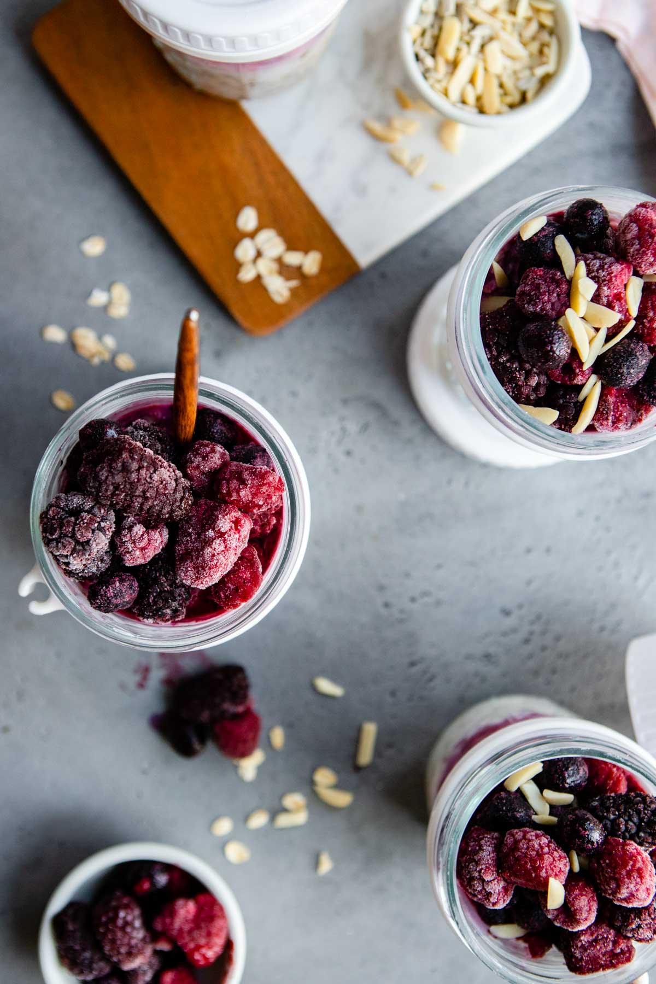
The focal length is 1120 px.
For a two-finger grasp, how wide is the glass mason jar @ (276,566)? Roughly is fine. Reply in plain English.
It's about 9 cm across.
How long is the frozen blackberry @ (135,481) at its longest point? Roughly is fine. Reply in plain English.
It measures roughly 3 cm.
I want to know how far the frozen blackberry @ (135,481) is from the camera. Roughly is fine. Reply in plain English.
31 cm, roughly.
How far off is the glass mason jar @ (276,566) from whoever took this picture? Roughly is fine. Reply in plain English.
It's about 35 cm away.
